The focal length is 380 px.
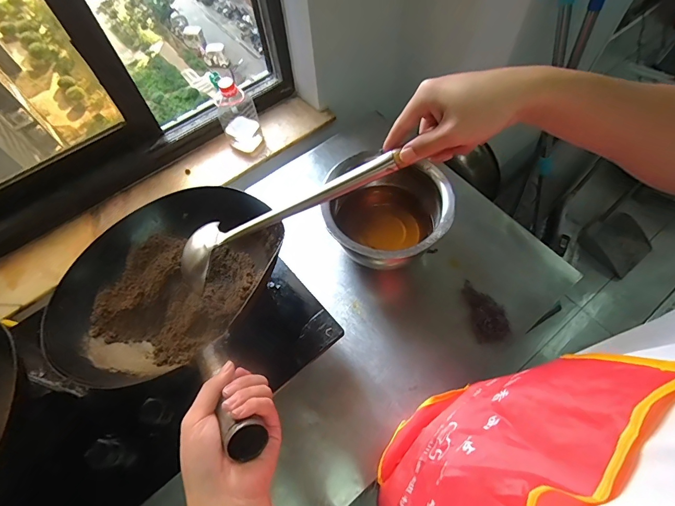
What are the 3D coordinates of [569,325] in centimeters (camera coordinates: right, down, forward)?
(100.2, 31.3, 163.7)

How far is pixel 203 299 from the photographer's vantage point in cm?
63.3

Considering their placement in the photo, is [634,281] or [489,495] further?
[634,281]

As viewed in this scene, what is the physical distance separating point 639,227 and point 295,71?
1819 millimetres

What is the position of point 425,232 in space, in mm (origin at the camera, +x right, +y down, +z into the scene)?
(203, -46, 880)

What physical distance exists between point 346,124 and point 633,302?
1.46 m

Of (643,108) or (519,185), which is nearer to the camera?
(643,108)

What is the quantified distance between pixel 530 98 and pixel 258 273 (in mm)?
450

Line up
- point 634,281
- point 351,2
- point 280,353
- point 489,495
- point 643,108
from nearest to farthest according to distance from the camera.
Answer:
1. point 489,495
2. point 643,108
3. point 280,353
4. point 351,2
5. point 634,281

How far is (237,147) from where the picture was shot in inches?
43.73

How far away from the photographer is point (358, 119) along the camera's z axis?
118.3cm

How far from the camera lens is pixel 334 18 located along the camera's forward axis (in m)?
0.93

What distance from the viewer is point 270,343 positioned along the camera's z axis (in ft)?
2.27

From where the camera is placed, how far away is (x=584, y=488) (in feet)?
0.73

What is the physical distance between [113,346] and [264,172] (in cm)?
63.0

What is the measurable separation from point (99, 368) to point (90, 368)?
1.1 cm

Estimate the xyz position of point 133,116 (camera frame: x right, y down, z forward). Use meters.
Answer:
(-0.538, -0.360, 1.024)

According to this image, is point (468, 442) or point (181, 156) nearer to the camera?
point (468, 442)

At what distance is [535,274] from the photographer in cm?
83.7

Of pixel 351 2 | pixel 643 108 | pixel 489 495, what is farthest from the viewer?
pixel 351 2

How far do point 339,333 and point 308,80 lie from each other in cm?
77.4

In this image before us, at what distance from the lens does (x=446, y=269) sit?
852mm

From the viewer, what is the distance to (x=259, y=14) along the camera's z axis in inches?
41.19
